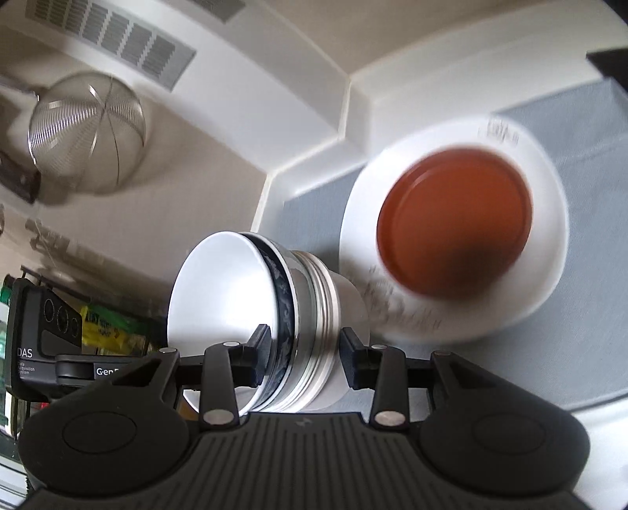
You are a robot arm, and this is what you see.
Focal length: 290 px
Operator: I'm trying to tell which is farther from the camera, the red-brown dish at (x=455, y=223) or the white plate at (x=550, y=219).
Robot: red-brown dish
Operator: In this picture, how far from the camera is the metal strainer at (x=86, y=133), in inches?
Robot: 8.9
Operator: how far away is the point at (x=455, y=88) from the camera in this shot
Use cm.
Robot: 30.6
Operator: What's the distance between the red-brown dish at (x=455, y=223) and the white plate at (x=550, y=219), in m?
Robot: 0.092
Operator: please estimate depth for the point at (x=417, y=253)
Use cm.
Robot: 25.7
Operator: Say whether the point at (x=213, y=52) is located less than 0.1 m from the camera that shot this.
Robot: no
